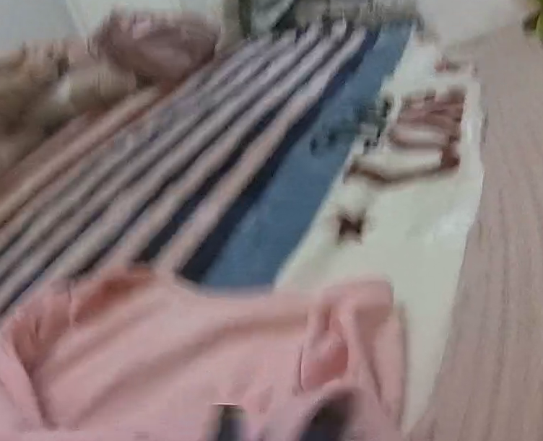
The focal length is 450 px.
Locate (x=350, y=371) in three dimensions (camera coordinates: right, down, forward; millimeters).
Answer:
(35, 66, 188)

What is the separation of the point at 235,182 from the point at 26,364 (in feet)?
0.870

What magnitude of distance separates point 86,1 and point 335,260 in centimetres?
362.1

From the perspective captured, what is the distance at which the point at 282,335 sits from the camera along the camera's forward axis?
0.237 metres

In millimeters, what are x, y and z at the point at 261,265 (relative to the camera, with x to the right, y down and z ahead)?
(-7, 32, 315)

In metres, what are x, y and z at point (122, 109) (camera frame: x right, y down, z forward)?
(-0.328, -0.260, 0.947)

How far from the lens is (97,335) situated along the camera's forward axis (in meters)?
0.280

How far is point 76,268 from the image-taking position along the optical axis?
1.312ft

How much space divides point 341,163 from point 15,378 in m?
0.320

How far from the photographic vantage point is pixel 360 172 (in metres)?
0.381

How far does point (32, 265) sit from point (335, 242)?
0.333 m

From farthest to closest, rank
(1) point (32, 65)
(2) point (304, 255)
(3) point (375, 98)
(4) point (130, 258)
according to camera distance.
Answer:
(1) point (32, 65) → (3) point (375, 98) → (4) point (130, 258) → (2) point (304, 255)

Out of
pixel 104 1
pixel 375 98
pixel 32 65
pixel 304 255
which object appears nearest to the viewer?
pixel 304 255

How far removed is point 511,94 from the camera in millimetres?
325

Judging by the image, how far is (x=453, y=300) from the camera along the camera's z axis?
0.225 metres

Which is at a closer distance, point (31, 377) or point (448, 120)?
point (31, 377)

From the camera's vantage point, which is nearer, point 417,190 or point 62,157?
point 417,190

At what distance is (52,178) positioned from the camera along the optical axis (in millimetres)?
687

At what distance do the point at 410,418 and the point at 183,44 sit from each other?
3.338 ft

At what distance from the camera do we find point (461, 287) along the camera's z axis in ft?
0.754

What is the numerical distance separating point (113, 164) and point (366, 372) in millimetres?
556

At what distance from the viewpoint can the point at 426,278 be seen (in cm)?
24.9

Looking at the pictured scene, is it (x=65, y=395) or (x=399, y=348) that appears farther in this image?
(x=65, y=395)
